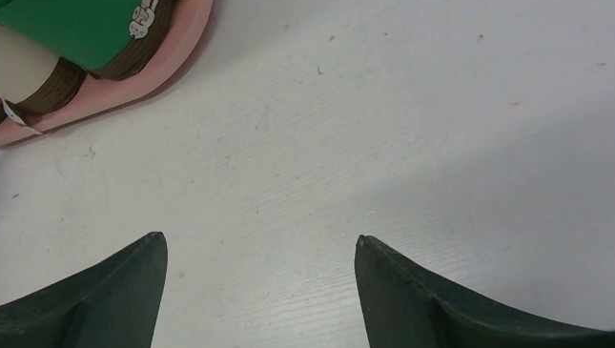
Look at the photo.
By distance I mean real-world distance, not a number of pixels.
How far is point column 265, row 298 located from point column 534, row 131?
196 mm

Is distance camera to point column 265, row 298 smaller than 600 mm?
yes

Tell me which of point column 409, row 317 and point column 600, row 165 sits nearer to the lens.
point column 409, row 317

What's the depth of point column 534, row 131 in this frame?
250 mm

